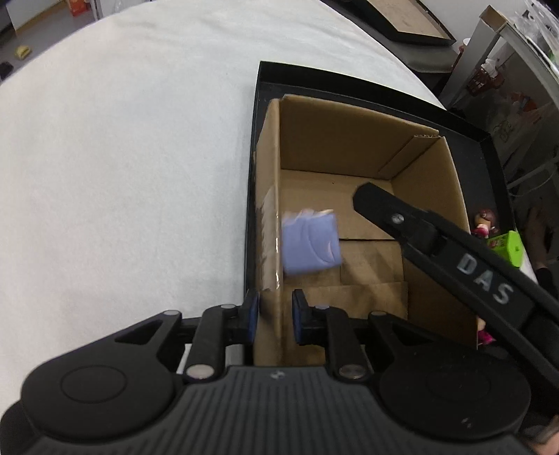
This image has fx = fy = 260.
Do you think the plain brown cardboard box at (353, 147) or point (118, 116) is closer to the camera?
The plain brown cardboard box at (353, 147).
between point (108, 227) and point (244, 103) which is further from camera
Point (244, 103).
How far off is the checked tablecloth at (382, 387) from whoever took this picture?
Not found.
